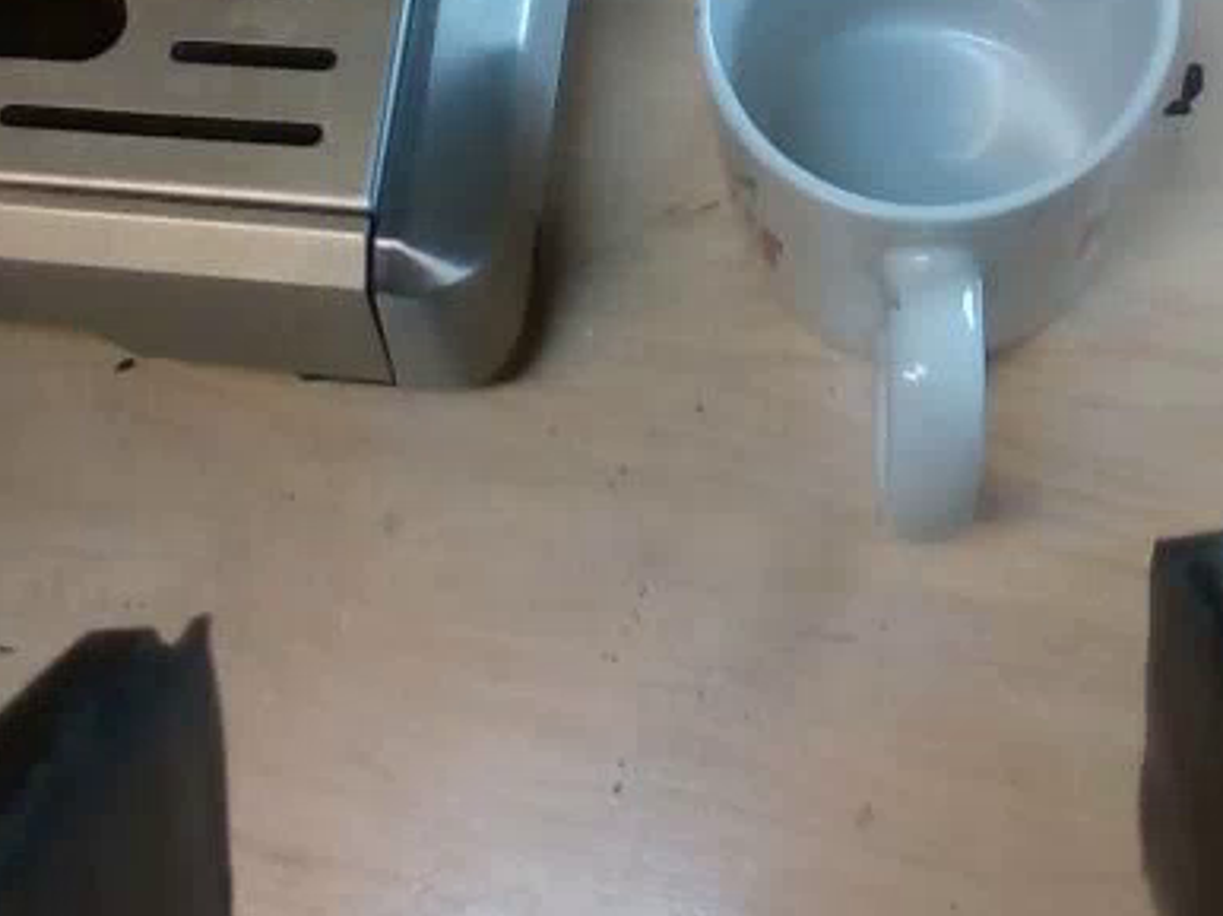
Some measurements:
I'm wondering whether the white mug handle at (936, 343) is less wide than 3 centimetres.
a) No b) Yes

b) Yes

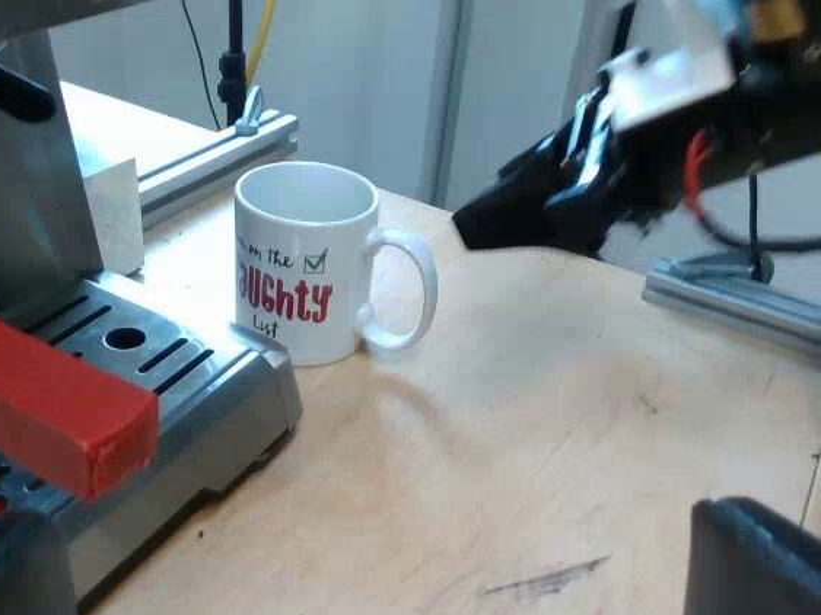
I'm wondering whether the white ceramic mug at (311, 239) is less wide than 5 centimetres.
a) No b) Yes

a) No

